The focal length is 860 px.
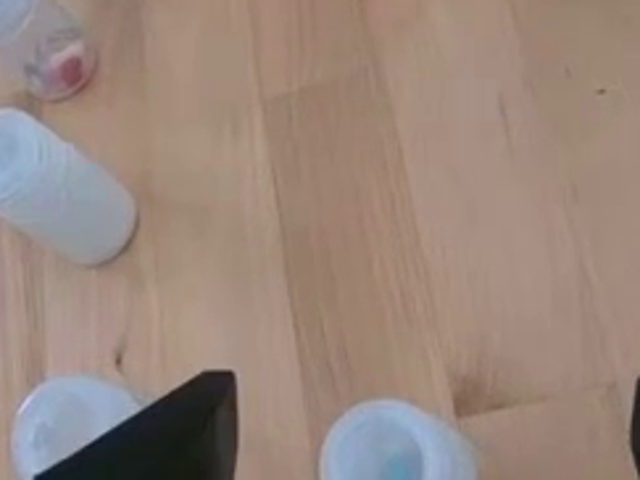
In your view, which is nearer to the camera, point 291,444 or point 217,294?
point 291,444

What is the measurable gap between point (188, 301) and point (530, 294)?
11.7cm

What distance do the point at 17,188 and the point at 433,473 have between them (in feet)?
0.52

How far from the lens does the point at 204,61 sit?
33.7 cm

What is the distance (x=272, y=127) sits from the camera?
314mm

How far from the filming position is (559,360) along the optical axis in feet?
0.82

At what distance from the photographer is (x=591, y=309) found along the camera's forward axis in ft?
0.83

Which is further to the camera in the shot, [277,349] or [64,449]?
[277,349]

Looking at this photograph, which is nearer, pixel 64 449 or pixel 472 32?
pixel 64 449

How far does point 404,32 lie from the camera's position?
0.31m

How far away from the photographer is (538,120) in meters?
0.28

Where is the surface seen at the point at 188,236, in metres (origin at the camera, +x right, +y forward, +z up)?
(-0.047, 0.310, 0.001)

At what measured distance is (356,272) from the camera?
0.28 m

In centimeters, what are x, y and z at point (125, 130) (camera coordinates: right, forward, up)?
(-7.5, 33.8, 4.2)

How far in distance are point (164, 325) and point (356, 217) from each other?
0.08 metres

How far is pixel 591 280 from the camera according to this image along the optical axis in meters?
0.26

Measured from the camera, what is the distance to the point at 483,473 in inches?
9.65

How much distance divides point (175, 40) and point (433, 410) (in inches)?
7.17

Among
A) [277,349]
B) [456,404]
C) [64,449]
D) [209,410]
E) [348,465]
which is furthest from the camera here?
[277,349]

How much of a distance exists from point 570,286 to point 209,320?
120 mm

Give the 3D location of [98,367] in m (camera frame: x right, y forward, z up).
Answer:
(-0.077, 0.303, -0.045)

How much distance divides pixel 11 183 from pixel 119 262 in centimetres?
5.7

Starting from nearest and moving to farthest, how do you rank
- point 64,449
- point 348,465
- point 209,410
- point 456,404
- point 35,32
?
point 209,410 < point 348,465 < point 64,449 < point 456,404 < point 35,32
